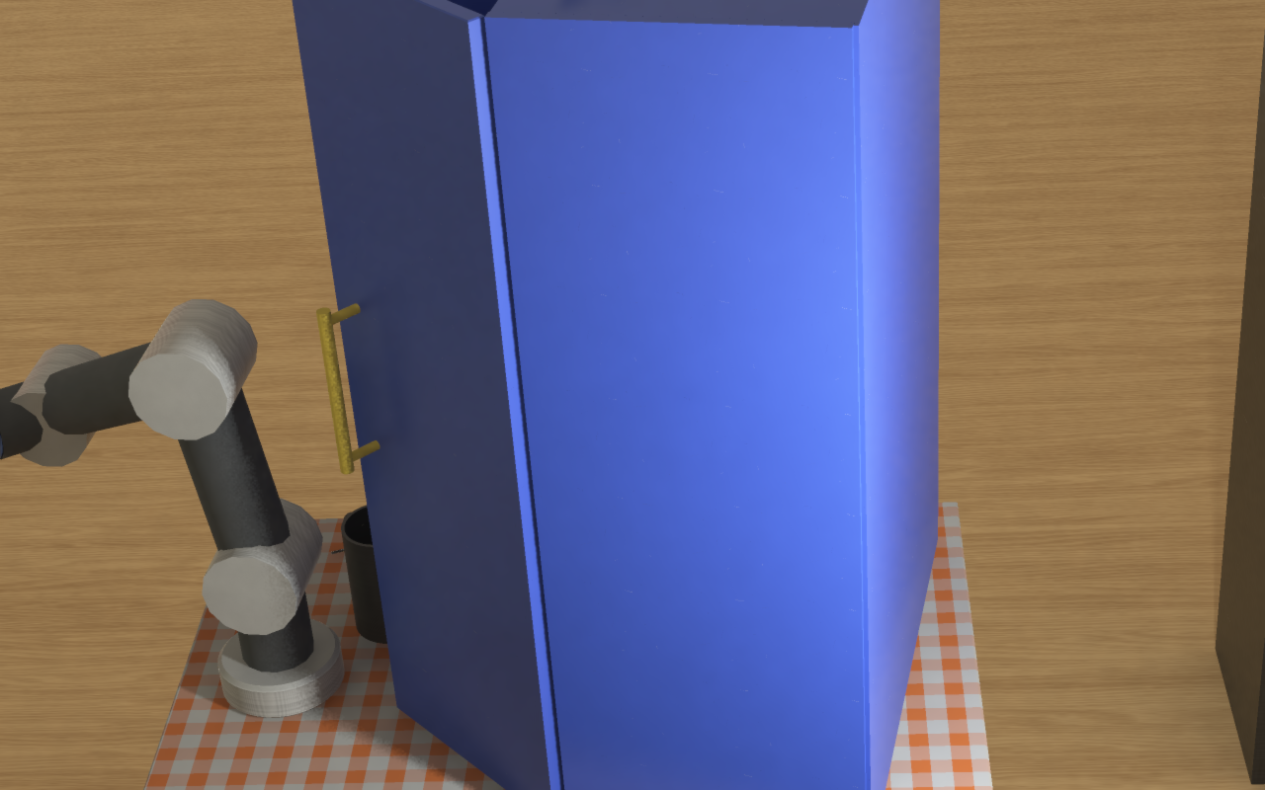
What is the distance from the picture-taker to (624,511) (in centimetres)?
171.2

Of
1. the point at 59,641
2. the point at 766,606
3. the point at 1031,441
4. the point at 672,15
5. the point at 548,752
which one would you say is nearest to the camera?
the point at 672,15

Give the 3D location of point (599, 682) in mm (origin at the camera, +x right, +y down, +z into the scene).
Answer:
(-25, 220, 1803)

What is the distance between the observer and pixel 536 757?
1.86m

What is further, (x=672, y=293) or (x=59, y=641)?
(x=59, y=641)

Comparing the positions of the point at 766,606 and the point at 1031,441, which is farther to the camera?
the point at 1031,441

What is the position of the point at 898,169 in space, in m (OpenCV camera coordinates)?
(0.195, -0.165, 1.725)

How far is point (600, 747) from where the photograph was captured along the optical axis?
6.026 ft

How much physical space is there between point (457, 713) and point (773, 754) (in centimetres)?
28.9

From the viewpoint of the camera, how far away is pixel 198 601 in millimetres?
3809

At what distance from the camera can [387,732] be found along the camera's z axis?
78.92 inches

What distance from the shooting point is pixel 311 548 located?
2.01 m

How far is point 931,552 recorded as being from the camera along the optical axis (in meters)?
2.14

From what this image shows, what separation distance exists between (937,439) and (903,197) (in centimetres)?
41.7

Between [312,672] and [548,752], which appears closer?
[548,752]

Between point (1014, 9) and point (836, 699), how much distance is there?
416.5 cm

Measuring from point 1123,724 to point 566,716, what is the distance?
1762 millimetres

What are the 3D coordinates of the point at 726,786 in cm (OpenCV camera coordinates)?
(7.3, 30.4, 182.8)

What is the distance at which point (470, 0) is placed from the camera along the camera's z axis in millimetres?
1859

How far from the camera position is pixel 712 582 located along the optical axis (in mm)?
1727

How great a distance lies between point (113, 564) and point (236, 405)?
209.3cm

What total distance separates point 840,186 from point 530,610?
1.437ft

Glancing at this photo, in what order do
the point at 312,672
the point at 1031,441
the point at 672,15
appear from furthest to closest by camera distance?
1. the point at 1031,441
2. the point at 312,672
3. the point at 672,15
